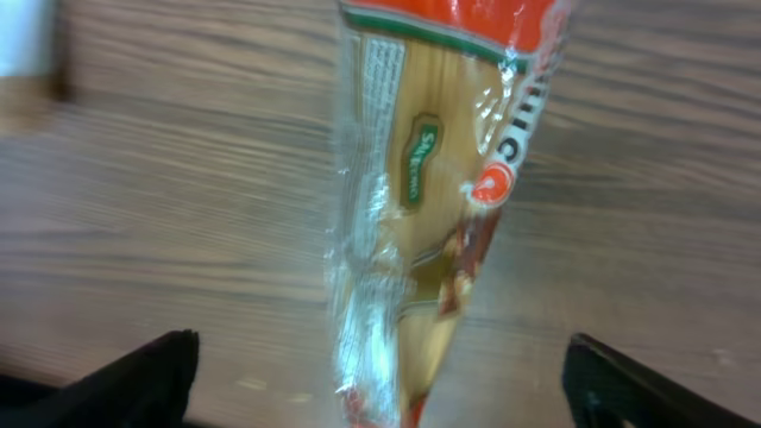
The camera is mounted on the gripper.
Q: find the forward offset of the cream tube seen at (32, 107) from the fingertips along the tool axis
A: Approximately 5.3 inches
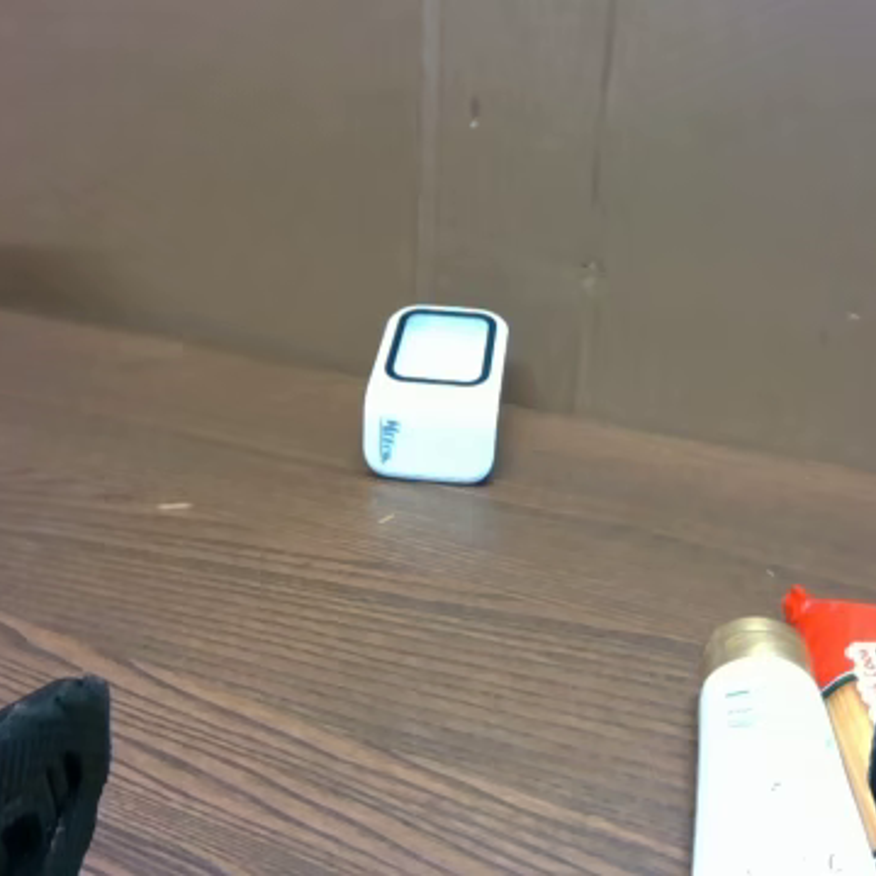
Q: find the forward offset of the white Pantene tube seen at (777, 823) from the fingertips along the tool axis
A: Approximately 4.2 inches
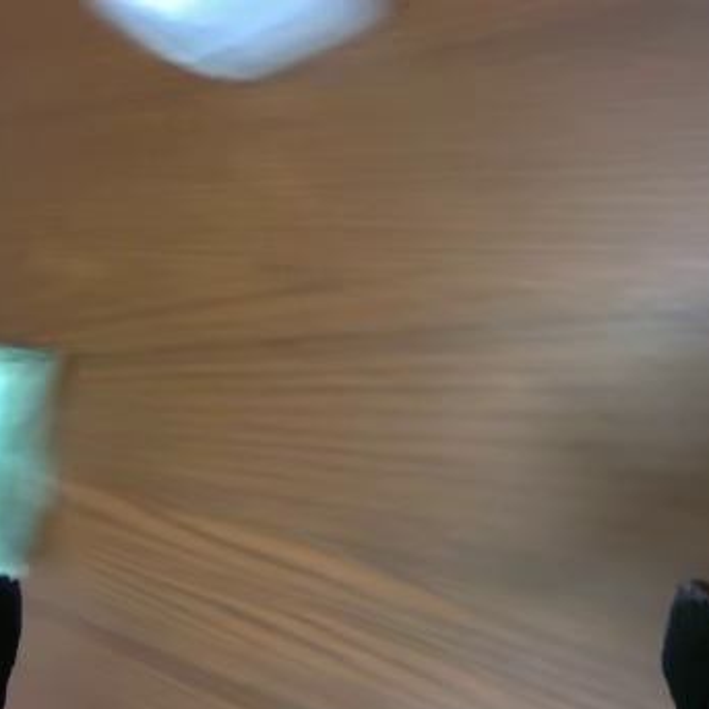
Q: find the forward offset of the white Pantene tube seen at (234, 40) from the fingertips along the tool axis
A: Approximately 9.9 inches
